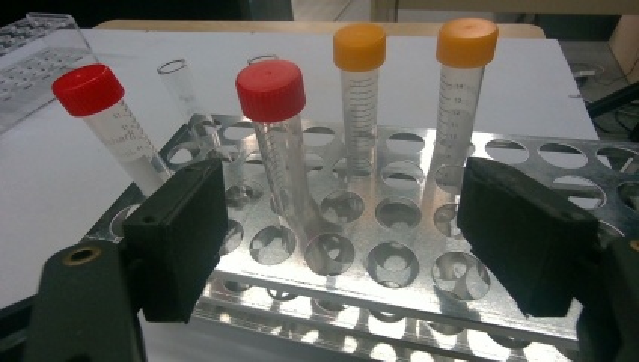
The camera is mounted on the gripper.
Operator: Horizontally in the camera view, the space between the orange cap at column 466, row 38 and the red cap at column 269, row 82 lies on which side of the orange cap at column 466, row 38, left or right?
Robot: left
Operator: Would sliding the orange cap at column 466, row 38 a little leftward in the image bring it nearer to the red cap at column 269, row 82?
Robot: yes
